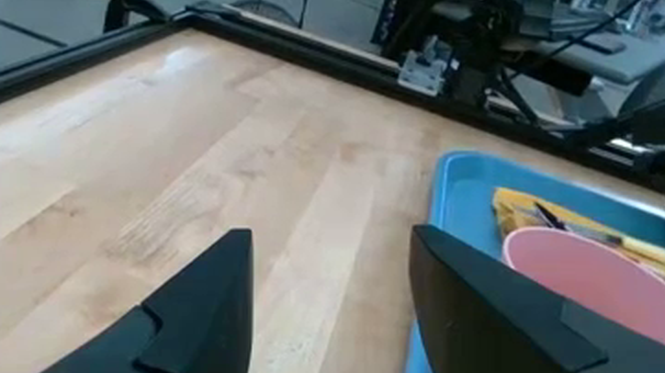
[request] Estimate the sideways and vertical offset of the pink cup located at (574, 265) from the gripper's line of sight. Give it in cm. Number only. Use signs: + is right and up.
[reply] 13.2, -9.5
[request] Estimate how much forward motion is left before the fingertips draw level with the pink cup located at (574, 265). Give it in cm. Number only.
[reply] 14.7
